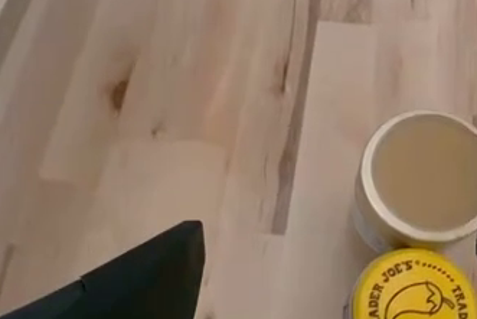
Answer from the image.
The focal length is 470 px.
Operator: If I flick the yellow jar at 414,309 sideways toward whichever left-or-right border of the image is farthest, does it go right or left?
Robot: left
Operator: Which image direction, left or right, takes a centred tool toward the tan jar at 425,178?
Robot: right
